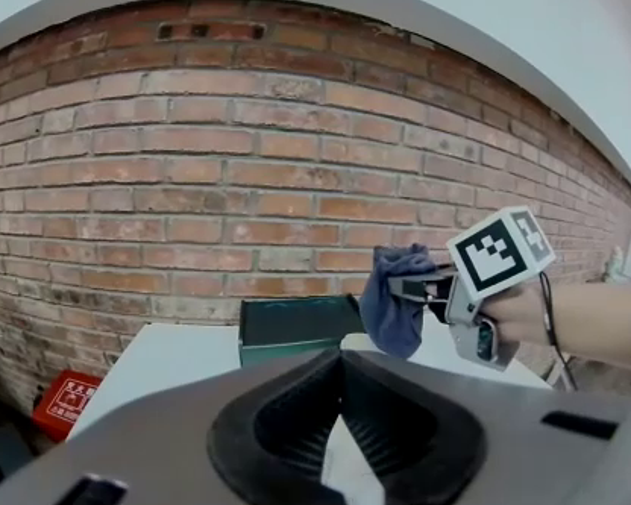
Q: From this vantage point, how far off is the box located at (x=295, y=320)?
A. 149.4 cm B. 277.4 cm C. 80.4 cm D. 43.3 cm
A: D
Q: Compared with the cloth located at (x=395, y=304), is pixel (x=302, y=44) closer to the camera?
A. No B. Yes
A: A
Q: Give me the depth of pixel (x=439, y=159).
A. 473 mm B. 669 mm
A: A
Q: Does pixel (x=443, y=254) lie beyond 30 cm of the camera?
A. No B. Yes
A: B
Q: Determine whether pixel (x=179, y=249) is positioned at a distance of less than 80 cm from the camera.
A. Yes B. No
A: A
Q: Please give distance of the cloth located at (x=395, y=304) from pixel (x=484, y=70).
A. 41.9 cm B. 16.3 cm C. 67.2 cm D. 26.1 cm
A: C
